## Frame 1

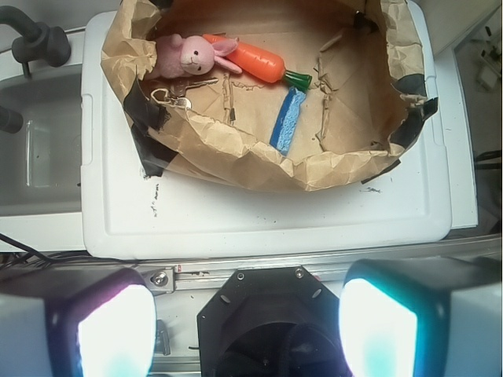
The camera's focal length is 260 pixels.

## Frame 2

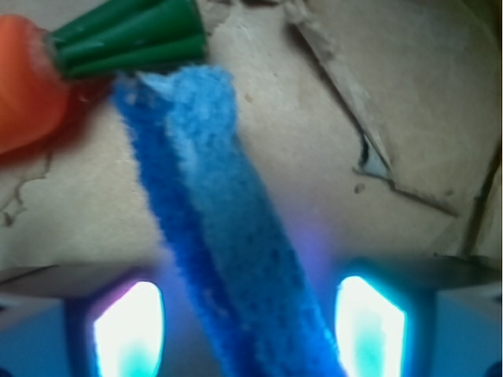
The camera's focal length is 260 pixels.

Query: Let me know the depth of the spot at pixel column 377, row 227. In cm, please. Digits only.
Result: 8.5
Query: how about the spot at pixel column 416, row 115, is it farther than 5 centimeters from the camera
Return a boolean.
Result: True
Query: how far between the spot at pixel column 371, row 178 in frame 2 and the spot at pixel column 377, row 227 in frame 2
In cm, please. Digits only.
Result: 1.6
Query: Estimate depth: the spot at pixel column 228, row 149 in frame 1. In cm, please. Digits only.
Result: 17.7
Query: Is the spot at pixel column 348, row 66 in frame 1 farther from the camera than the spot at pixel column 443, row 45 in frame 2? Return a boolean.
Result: True
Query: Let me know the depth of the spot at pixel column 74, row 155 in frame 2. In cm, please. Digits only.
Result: 8.1
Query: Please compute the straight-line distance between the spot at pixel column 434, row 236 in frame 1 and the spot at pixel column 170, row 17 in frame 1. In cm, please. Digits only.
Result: 38.4
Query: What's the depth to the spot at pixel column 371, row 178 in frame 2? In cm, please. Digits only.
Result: 8.5
